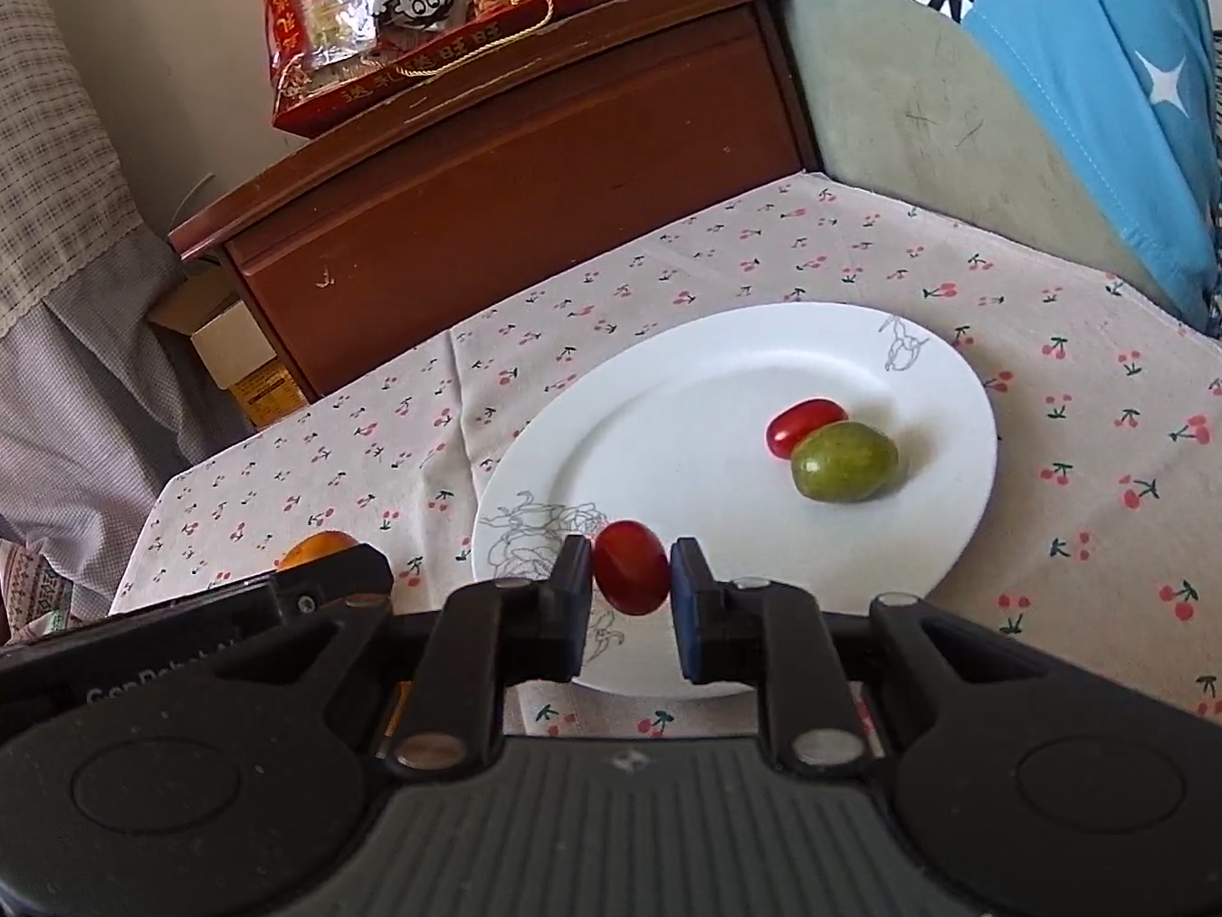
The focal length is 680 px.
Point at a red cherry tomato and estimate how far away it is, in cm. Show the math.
Position in the image: (632, 568)
Endpoints: (614, 521), (648, 613)
Size in pixels = sqrt((648 - 614)**2 + (613 - 521)**2) = 98 px
Physical size ~ 2.0 cm
Depth = focal length * physical size / size in pixels = 680 * 2.0 / 98 = 13.9 cm
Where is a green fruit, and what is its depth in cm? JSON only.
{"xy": [845, 460], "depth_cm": 20.7}
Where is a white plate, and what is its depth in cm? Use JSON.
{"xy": [682, 419], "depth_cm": 29.0}
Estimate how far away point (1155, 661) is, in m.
0.129
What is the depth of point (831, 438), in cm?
21.2
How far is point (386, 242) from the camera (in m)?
0.456
